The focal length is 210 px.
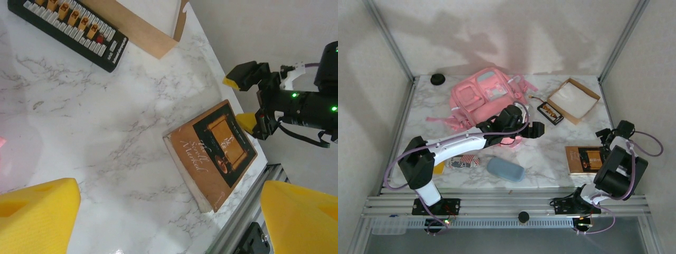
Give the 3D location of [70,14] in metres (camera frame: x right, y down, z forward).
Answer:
(-0.135, -0.154, 0.282)

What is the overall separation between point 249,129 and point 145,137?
22.8 cm

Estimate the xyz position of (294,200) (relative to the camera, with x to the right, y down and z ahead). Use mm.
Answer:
(44, 26, 71)

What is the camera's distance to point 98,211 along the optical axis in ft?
0.833

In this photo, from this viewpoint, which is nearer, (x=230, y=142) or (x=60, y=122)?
(x=60, y=122)

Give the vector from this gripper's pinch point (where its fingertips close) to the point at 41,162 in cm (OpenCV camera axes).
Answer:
(-14.4, 1.1, 13.5)

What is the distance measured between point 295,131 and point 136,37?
43.5 cm

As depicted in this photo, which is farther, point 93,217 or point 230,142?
point 230,142

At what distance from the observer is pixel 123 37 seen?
1.072ft

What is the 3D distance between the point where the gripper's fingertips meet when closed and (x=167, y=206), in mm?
239

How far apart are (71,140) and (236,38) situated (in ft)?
1.505

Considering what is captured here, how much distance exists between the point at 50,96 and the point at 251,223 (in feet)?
1.417

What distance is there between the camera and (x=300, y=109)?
0.314m

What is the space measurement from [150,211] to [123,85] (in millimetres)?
195

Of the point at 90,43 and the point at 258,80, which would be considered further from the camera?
the point at 258,80

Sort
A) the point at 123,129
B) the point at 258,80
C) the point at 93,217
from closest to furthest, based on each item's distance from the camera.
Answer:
the point at 93,217
the point at 123,129
the point at 258,80

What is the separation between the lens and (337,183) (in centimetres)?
49.7

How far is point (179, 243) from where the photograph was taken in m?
0.310

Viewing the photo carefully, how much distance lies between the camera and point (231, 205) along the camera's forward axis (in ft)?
1.325

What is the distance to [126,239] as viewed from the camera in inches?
10.40

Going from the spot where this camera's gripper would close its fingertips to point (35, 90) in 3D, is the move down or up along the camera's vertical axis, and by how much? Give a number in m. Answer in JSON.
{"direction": "up", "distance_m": 0.072}

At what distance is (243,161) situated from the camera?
1.409ft

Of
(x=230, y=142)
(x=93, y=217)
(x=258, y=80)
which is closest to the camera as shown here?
(x=93, y=217)

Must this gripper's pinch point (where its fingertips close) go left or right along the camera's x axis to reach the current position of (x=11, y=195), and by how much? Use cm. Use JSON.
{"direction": "left", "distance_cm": 5.8}

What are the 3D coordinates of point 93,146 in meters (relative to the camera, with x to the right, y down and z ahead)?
(-0.099, 0.027, 0.271)

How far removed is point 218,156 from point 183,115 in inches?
4.05

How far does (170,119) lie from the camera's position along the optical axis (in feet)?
1.207
